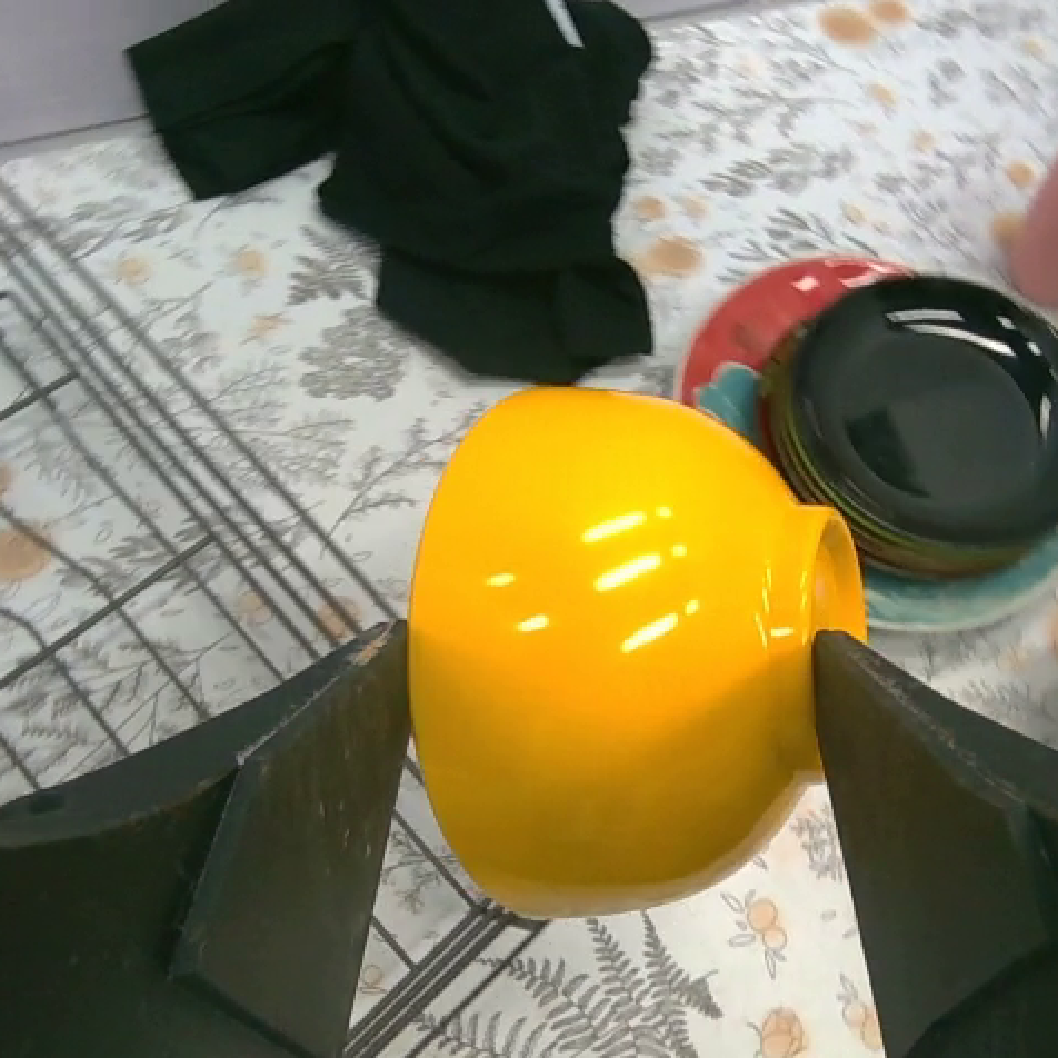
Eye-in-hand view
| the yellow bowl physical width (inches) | 2.5 |
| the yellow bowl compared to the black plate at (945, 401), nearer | yellow bowl |
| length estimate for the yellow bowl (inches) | 3.5 |
